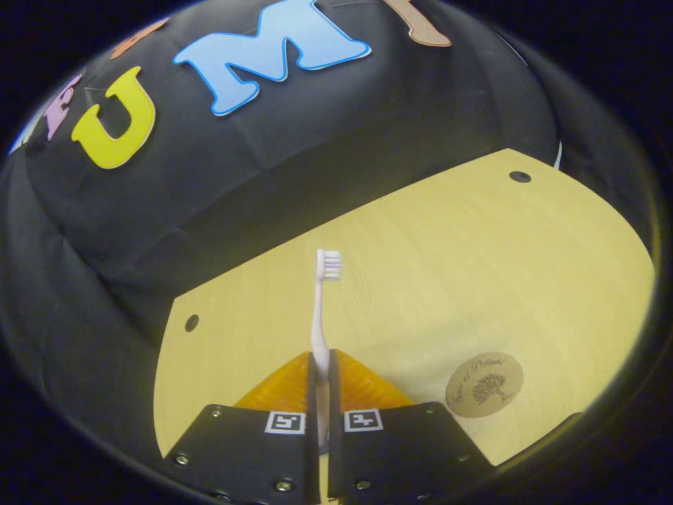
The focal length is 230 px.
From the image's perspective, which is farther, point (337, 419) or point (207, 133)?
point (207, 133)

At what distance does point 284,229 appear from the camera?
51.9 centimetres

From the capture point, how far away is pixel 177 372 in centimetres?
33.9

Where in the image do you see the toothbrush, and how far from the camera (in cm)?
(318,331), 14.0 cm

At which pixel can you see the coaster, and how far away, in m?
(484, 385), 0.167 m

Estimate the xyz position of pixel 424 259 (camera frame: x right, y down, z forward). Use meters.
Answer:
(0.141, 0.013, 0.341)

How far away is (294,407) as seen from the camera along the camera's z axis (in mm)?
75

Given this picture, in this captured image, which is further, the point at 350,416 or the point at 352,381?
the point at 352,381

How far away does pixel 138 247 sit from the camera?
17.64 inches

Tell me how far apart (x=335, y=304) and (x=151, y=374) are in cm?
94.0

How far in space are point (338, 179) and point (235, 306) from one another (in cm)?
38.0

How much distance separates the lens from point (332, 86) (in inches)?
12.46

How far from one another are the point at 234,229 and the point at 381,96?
0.468m

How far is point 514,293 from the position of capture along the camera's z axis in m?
0.230

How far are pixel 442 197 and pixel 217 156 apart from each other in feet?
1.553

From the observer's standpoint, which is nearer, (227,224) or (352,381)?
(352,381)

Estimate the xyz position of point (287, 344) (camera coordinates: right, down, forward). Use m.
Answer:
(-0.075, 0.163, 0.319)

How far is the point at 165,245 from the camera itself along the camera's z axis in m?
0.468

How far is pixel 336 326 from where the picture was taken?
315 mm
